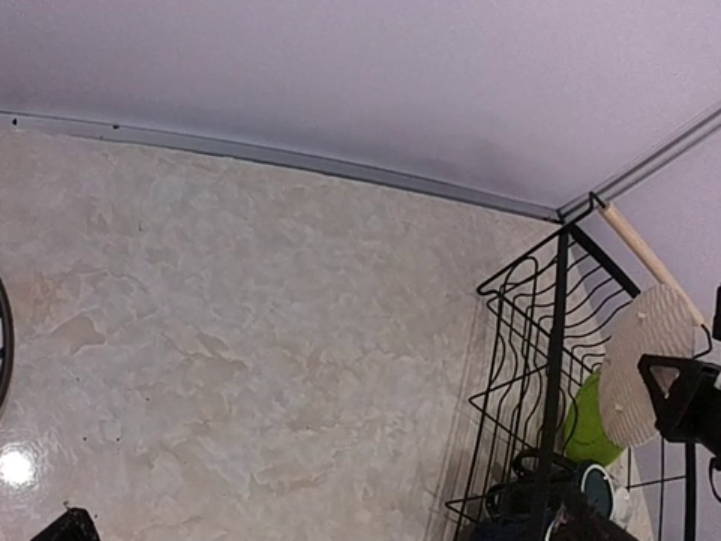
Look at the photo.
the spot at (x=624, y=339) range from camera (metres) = 0.512
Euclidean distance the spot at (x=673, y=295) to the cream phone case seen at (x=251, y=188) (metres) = not in frame
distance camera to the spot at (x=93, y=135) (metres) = 0.455
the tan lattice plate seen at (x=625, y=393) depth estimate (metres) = 0.489
